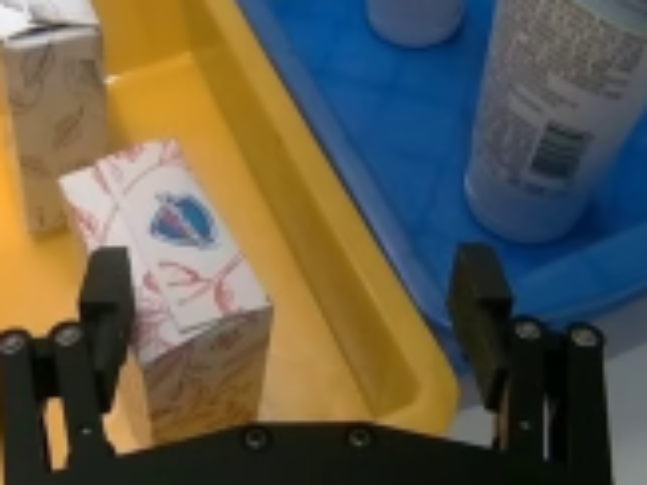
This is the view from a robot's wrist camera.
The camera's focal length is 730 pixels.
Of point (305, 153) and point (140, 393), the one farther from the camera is point (305, 153).
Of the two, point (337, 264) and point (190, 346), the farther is point (337, 264).
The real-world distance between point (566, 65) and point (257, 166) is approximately 125 mm.
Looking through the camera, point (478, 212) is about 292 mm away.
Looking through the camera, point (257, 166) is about 293 mm away.
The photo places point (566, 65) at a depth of 219 mm.
